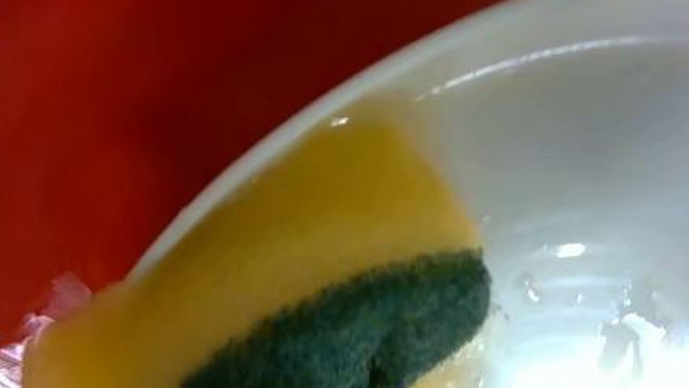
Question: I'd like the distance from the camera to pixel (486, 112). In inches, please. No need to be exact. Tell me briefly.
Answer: Pixel (486, 112) has a depth from the camera of 3 in.

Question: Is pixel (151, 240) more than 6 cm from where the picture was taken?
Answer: yes

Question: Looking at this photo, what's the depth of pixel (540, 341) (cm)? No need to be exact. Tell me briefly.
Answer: The camera is separated from pixel (540, 341) by 11 cm.

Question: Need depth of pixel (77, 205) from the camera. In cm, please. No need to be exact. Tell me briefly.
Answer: The estimated depth of pixel (77, 205) from the camera is 8 cm.

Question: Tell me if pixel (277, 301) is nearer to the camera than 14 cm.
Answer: yes

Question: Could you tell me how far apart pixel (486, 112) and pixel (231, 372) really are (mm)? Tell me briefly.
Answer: The distance from pixel (486, 112) to pixel (231, 372) is 57 mm.

